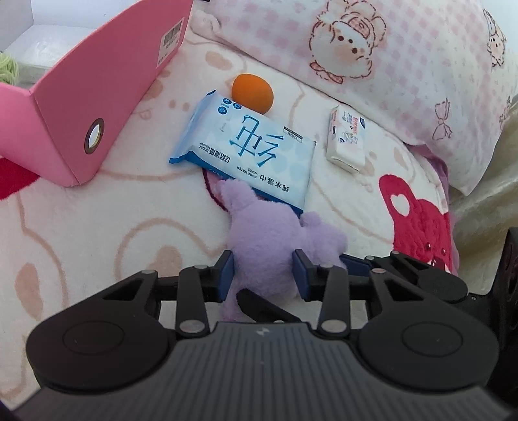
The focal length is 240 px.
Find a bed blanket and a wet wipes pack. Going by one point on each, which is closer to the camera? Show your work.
Bed blanket: pixel (96, 226), depth ≈ 14.3 cm
Wet wipes pack: pixel (249, 152), depth ≈ 19.9 cm
Compare the depths: 14.3 < 19.9
Closer: bed blanket
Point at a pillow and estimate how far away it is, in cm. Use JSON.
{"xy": [388, 58], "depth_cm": 26.6}
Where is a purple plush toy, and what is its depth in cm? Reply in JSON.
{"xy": [265, 245], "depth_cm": 14.7}
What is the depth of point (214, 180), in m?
0.197
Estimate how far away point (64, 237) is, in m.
0.128
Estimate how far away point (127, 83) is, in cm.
14.8
